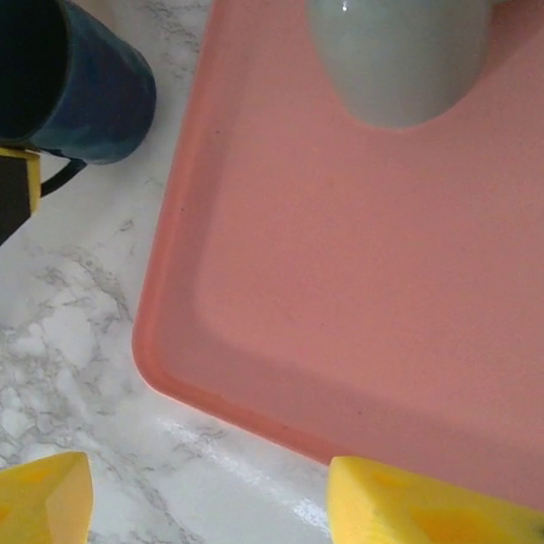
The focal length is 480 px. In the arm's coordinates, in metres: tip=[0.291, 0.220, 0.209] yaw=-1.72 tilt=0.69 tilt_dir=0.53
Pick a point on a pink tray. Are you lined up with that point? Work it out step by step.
Pink tray: pixel (374, 295)
Where the gripper would land, going straight down: (372, 386)
Error right in the image ≈ 0.002 m
Error up in the image ≈ 0.051 m
Image right, in the arm's axes = (cos(yaw), sin(yaw)) = (cos(-1.72), sin(-1.72)) = (-0.149, -0.989)
Image up, in the arm's axes = (-sin(yaw), cos(yaw)) = (0.989, -0.149)
Move = error right * image right + error up * image up = 0.002 * (-0.149, -0.989) + 0.051 * (0.989, -0.149) = (0.050, -0.010) m
Goal = tip + move = (0.291, 0.220) + (0.050, -0.010) = (0.341, 0.210) m
Length of the move = sqrt(0.050^2 + (-0.010)^2) = 0.051 m
Lined up (within 0.02 m)? 0.051 >= 0.02, so no
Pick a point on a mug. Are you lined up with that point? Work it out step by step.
Mug: pixel (90, 90)
Where the gripper would land, going straight down: (372, 386)
Error right in the image ≈ -0.136 m
Error up in the image ≈ 0.166 m
Image right, in the arm's axes = (cos(yaw), sin(yaw)) = (cos(-1.72), sin(-1.72)) = (-0.149, -0.989)
Image up, in the arm's axes = (-sin(yaw), cos(yaw)) = (0.989, -0.149)
Move = error right * image right + error up * image up = -0.136 * (-0.149, -0.989) + 0.166 * (0.989, -0.149) = (0.184, 0.110) m
Goal = tip + move = (0.291, 0.220) + (0.184, 0.110) = (0.475, 0.330) m
Length of the move = sqrt(0.184^2 + 0.110^2) = 0.214 m
Lined up (within 0.02 m)? 0.214 >= 0.02, so no
